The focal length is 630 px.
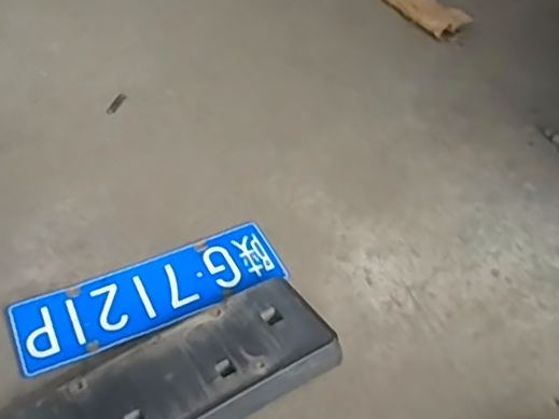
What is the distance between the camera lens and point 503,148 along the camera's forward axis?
1292mm

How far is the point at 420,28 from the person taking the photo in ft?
5.180

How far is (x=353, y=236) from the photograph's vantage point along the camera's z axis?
43.47 inches

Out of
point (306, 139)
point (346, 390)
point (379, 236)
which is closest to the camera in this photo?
point (346, 390)

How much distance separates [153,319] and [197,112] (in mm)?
510

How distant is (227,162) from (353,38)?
53.4cm

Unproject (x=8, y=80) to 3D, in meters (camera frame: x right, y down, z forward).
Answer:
(-0.614, -0.292, 1.369)

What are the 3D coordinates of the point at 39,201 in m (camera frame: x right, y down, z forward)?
(-0.445, -0.014, 1.128)

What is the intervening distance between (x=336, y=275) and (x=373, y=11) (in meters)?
0.859

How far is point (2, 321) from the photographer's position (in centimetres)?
95.6

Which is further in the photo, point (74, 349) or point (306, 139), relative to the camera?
point (306, 139)

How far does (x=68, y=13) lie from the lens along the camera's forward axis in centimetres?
159.1

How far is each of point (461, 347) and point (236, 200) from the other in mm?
447

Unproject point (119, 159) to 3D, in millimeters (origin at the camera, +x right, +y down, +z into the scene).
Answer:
(-314, -96, 1204)

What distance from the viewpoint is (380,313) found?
99.5 cm

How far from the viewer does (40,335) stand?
0.936m

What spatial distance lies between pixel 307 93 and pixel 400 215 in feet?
1.247

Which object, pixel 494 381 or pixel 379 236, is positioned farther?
pixel 379 236

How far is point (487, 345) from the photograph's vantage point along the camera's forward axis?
977 mm

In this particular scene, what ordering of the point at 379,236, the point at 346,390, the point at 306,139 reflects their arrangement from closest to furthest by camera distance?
the point at 346,390, the point at 379,236, the point at 306,139

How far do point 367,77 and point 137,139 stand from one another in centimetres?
53.7

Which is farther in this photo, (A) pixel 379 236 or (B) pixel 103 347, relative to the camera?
(A) pixel 379 236

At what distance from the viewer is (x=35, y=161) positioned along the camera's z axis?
47.28 inches
